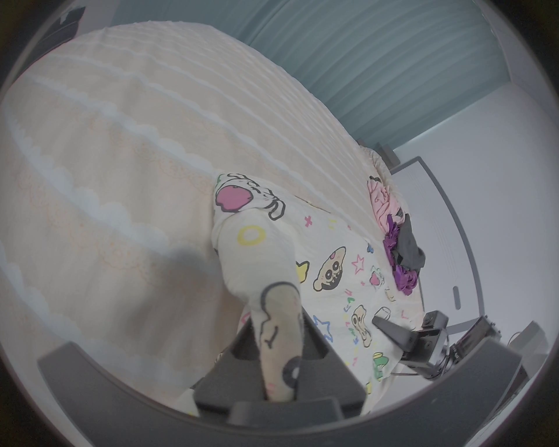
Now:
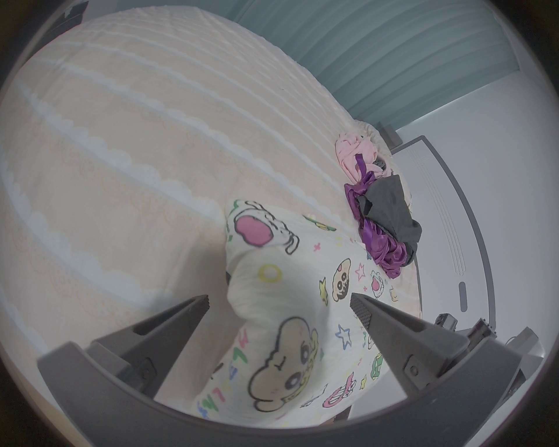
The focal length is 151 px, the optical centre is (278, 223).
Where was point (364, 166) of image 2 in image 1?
[391, 220]
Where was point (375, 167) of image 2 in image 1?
[397, 218]
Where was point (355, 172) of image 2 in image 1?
[385, 226]
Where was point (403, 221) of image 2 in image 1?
[414, 254]
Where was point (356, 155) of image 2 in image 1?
[388, 215]
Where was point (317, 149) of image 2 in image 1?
[370, 220]
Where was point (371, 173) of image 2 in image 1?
[395, 223]
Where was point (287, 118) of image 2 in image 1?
[356, 201]
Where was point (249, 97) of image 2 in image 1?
[342, 195]
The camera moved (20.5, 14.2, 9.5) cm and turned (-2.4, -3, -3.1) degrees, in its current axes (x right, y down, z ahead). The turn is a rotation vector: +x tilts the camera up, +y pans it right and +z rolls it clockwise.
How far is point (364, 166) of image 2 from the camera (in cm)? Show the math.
In image 1: (391, 220)
Lens distortion: too large to triangulate
Estimated depth ~ 34.5 cm
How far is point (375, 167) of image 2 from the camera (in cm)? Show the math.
In image 1: (397, 218)
Lens distortion: too large to triangulate
Estimated depth ~ 36.5 cm
